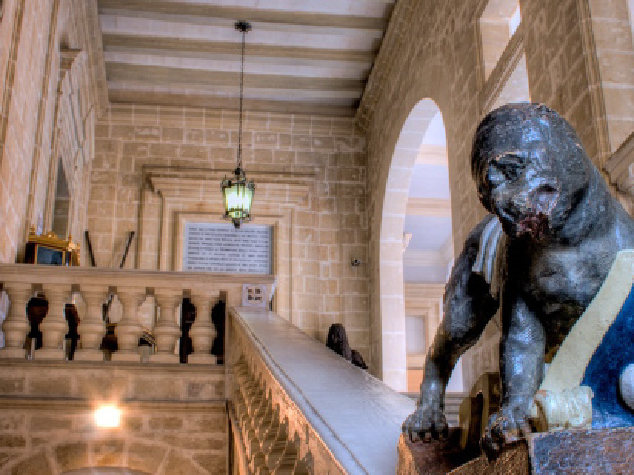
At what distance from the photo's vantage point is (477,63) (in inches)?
282

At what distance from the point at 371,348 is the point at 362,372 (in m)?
7.75

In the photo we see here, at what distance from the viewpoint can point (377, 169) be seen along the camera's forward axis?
10.9 meters

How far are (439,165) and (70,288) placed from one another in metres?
8.11

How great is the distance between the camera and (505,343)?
3.96ft

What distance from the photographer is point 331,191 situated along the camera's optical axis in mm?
11474

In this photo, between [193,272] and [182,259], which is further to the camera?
[182,259]

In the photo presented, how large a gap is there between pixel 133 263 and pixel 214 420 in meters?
5.33

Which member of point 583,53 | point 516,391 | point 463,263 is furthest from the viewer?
point 583,53

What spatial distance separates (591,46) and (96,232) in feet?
24.2

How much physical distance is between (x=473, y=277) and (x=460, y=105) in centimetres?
644

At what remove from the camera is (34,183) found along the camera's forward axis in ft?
22.9

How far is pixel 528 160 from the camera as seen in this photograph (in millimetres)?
1103

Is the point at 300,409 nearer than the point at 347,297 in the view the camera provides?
Yes

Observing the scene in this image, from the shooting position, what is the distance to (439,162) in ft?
41.1

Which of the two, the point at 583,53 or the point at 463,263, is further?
the point at 583,53

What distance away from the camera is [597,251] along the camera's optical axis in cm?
116

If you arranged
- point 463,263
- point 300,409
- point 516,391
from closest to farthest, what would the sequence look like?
1. point 516,391
2. point 463,263
3. point 300,409

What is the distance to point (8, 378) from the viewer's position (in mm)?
5538

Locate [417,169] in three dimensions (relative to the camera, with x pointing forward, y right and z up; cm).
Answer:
(1337, 165, 110)

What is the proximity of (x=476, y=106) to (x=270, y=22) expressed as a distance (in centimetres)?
368

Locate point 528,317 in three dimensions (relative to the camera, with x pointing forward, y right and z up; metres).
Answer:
(1.22, 0.32, -0.12)

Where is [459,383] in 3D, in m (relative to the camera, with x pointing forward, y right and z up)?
(15.75, 2.76, -2.83)
